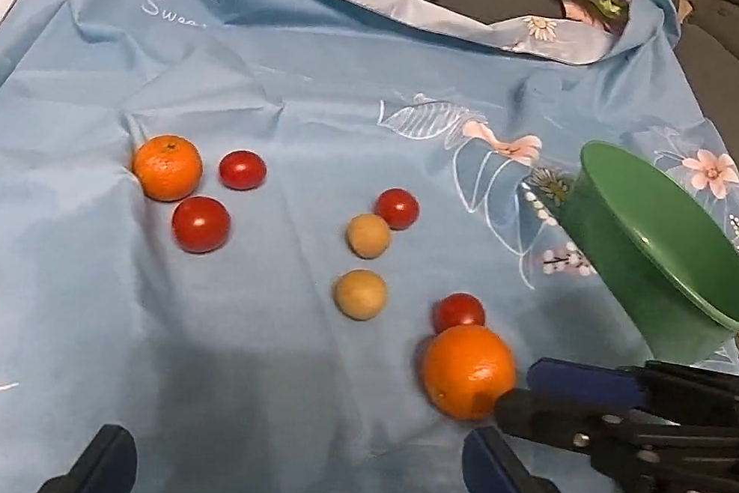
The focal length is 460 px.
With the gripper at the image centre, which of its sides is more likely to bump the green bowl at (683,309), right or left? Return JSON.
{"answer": "right"}
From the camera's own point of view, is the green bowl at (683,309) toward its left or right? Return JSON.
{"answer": "right"}
